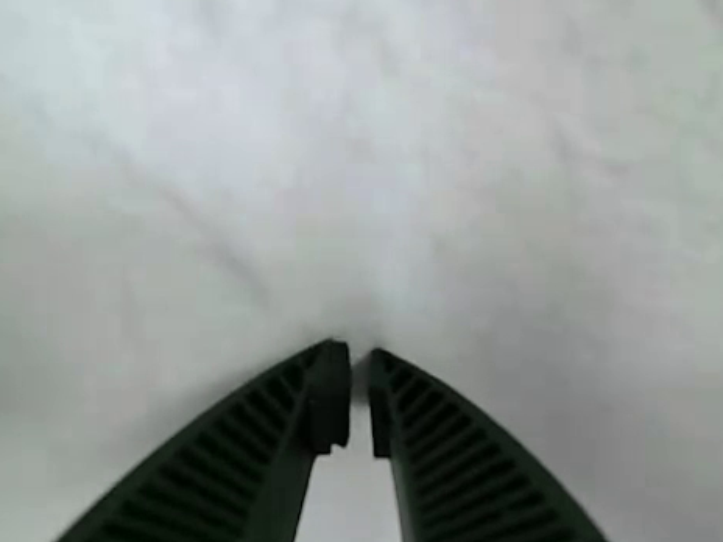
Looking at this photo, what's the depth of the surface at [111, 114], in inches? around 5.5 inches
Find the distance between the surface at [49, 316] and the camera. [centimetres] around 15.6 centimetres
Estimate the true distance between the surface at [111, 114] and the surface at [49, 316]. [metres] around 0.048 metres
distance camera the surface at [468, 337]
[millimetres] around 159 millimetres
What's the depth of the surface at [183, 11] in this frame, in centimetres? around 13.2 centimetres
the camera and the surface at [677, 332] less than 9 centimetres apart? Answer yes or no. no
